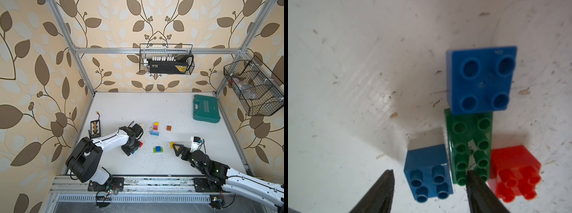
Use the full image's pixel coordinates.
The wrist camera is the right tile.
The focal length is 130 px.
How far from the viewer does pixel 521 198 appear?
13.2 cm

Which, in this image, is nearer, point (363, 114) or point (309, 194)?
point (363, 114)

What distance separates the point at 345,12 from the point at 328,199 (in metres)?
0.157

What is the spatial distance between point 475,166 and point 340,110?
10.9 centimetres

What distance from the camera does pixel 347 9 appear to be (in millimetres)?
66

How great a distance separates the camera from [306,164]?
106 millimetres

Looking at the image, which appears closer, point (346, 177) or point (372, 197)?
point (372, 197)

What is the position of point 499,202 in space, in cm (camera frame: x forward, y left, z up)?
(6.4, -3.6, -4.6)

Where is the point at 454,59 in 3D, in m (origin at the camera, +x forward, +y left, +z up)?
(0.060, -0.012, 0.021)

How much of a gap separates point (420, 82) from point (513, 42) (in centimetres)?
6.1

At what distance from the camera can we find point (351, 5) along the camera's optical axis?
6.6 centimetres

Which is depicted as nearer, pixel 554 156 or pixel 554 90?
pixel 554 90

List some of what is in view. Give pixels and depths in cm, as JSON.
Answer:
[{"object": "lego", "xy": [481, 79], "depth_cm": 6.3}]

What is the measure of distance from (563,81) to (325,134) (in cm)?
17.6

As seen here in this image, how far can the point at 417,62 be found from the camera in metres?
0.078

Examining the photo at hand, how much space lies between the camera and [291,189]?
0.117 metres

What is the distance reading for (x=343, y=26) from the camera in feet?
0.228

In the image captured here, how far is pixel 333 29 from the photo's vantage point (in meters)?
0.070
